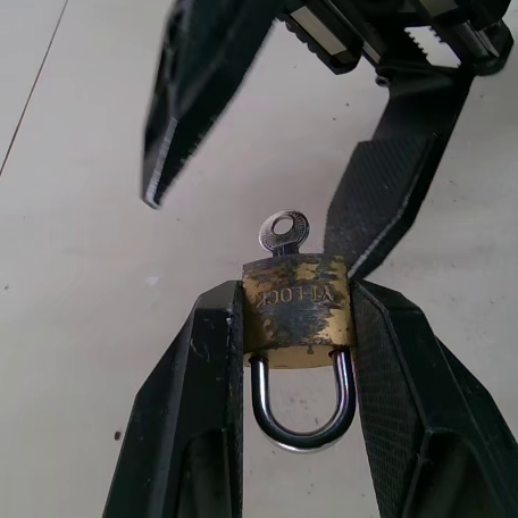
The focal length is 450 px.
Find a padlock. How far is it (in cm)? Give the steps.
Location: (299, 318)
Endpoints: (297, 212), (301, 451)
Apparent span = sqrt((301 - 297)**2 + (451 - 212)**2) = 239 px
True span ~ 5.3 cm
Distance from the camera = focal length * true span / apparent span = 450 * 5.3 / 239 = 10.0 cm
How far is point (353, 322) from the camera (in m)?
0.093
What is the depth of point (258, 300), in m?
0.096
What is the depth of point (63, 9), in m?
0.379
